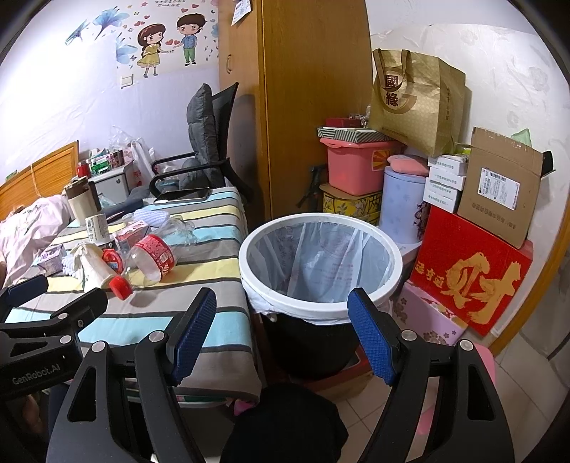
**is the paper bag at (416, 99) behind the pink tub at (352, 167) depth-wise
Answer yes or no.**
No

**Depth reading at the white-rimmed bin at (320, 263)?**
0.429 m or so.

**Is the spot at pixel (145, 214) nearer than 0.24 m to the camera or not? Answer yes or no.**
No

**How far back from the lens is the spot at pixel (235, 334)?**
0.197 m from the camera.

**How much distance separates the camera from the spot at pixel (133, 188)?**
The depth is 0.886 m.

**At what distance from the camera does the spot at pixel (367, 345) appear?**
It's roughly 0.084 m from the lens.

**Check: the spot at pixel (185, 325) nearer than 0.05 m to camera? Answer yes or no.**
No

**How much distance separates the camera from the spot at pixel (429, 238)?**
0.589 m, roughly.

